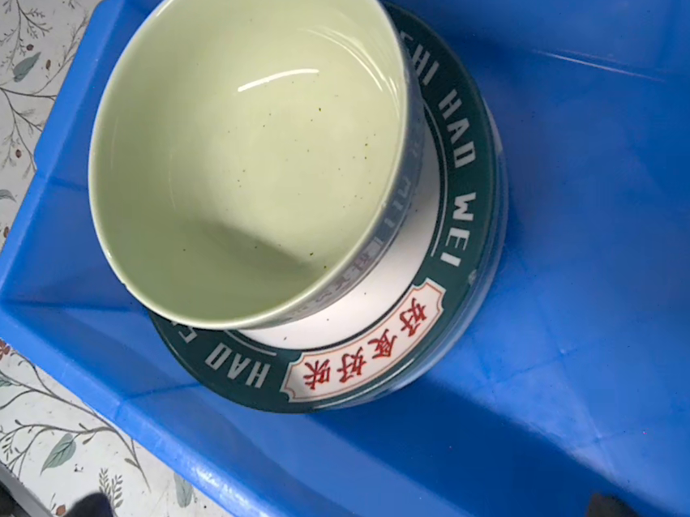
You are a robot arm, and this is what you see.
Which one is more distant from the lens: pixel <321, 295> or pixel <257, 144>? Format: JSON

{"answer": "pixel <257, 144>"}

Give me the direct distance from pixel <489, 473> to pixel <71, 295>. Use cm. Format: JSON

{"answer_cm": 23.5}

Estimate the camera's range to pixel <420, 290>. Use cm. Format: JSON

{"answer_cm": 25.0}

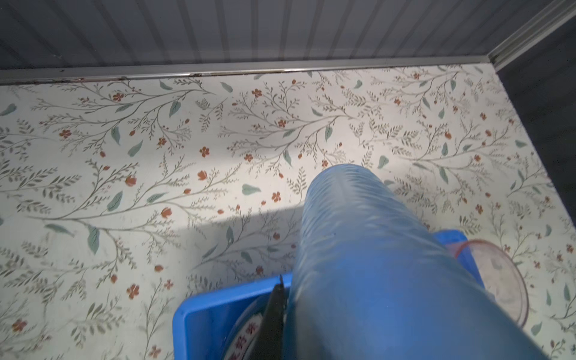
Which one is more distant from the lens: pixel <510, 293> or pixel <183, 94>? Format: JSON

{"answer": "pixel <183, 94>"}

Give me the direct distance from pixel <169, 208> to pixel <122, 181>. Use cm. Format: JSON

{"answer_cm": 8.2}

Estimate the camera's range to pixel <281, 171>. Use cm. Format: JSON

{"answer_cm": 35.6}

